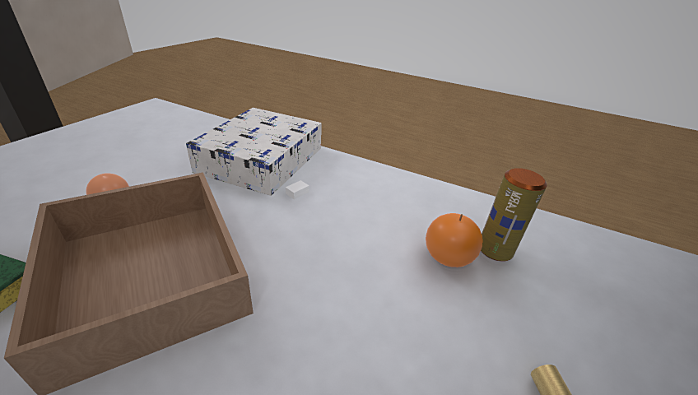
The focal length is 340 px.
I need the actual distance from the can @ 511,212 to the bin @ 119,273, not the on-screen one. (in cm) Round it.
approximately 52 cm
Checking: how far is the bin @ 119,273 from my camera right now? (in cm) Round it.
approximately 44 cm
Estimate the camera's range to the can @ 511,212. (in cm) Round it.
approximately 46 cm
